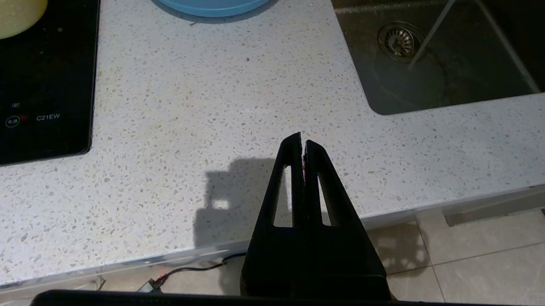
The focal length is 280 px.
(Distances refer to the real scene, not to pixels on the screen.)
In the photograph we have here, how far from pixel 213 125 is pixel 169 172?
0.061 m

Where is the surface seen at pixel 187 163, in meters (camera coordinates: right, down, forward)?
(-0.077, 0.005, 0.253)

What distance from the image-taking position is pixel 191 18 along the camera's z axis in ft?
1.037

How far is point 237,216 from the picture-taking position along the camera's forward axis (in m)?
0.240

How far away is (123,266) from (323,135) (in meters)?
0.212

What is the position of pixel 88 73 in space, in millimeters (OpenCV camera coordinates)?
(-186, -87, 277)

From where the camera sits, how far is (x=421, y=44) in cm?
61.0

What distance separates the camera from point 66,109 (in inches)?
10.32

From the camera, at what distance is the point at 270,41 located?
0.314m

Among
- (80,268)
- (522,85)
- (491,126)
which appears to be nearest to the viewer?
(80,268)

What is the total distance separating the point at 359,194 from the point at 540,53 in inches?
24.00

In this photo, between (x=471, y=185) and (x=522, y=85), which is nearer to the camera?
(x=471, y=185)

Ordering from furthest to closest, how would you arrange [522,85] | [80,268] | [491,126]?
[522,85] → [491,126] → [80,268]

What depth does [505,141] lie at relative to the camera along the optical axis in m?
0.284

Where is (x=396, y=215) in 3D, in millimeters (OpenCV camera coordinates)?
(119, 54, 262)

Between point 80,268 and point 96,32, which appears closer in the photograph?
point 80,268

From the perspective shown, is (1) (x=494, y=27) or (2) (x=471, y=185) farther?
(1) (x=494, y=27)

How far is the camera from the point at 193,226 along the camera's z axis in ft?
0.769

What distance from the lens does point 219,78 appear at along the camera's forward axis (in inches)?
11.38

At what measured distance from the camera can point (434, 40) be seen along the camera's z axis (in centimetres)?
61.7

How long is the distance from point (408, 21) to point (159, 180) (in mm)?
663

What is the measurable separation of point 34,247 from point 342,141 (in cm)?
28.0

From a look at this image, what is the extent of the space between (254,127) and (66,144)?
173 mm
